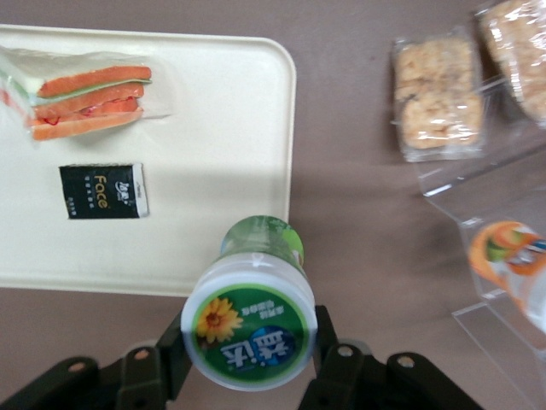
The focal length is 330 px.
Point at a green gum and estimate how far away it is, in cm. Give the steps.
Pixel: (252, 314)
Edge pixels: (181, 321), (312, 291)
Size in pixels = sqrt((312 - 181)**2 + (321 - 291)**2) = 134 px
Actual size ~ 5.3 cm
Depth = focal length * actual size / size in pixels = 330 * 5.3 / 134 = 13.1 cm
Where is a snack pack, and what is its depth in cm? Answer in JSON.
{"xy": [438, 96], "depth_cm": 27.5}
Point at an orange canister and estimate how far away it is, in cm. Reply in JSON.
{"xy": [513, 265], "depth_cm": 22.2}
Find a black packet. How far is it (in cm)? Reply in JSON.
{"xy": [103, 190], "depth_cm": 31.3}
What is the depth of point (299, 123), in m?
0.325
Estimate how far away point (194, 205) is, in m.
0.346
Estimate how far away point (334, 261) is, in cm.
36.3
